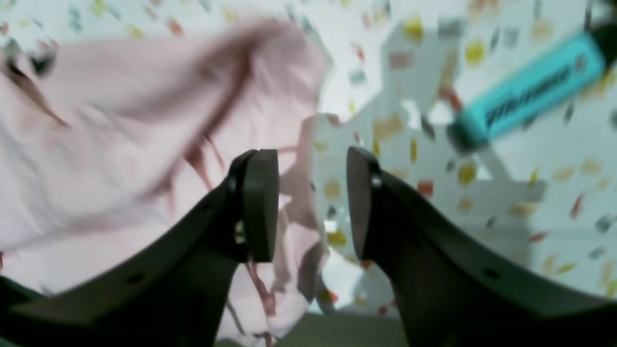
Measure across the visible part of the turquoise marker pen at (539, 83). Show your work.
True size ≈ 2.4 cm
Endpoints: (528, 66), (553, 104)
Apparent size = √((553 - 528)² + (104 - 66)²) = 45 px
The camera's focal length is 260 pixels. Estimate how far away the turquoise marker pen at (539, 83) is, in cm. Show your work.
Distance = focal length × true size / apparent size = 260 × 2.4 / 45 = 13.9 cm
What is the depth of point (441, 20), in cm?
14.1
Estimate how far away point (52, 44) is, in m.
0.17
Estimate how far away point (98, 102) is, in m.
0.17
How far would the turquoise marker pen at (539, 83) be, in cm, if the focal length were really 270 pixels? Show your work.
Distance = focal length × true size / apparent size = 270 × 2.4 / 45 = 14.4 cm
